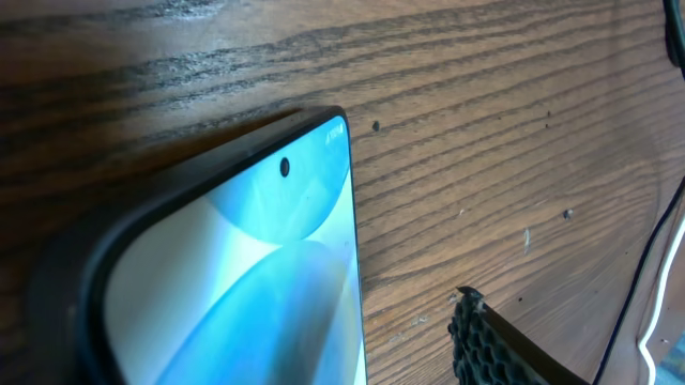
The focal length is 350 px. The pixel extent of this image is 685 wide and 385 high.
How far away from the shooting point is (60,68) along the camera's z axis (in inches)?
2.45

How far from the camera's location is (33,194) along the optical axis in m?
0.07

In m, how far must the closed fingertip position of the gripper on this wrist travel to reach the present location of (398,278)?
0.04

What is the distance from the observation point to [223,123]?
0.08 meters

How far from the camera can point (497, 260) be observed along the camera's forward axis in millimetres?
172

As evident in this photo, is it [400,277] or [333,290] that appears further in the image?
[400,277]

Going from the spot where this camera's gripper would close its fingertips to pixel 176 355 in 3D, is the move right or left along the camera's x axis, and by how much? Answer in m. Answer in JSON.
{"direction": "left", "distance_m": 0.026}

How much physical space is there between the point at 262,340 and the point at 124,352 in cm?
2.9

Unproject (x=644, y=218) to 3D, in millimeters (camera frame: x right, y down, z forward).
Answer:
(265, 22, 303)

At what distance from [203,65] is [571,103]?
0.573 ft

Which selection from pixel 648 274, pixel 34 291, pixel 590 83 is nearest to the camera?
pixel 34 291

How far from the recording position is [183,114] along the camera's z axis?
7.6 cm

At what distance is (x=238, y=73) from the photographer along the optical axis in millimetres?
80

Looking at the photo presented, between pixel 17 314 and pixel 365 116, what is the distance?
92mm

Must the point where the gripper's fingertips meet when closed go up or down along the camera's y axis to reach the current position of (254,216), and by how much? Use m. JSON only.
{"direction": "up", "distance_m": 0.029}

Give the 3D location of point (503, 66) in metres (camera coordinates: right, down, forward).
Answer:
(0.062, -0.049, 0.134)

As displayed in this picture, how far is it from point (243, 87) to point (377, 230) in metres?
0.06

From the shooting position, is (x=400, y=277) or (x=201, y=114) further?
(x=400, y=277)

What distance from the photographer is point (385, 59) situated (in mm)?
102

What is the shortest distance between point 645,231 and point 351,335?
13.60 inches

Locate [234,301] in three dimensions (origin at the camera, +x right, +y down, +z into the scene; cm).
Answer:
(-2.0, 2.0, 6.5)

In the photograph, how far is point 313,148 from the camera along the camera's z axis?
0.263ft

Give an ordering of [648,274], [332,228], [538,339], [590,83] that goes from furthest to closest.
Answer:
[648,274], [538,339], [590,83], [332,228]

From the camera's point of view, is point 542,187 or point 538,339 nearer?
point 542,187

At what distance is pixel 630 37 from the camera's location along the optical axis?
0.19 metres

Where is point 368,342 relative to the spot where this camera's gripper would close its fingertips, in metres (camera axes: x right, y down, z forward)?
(0.011, 0.023, 0.037)

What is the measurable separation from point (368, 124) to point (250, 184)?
50 millimetres
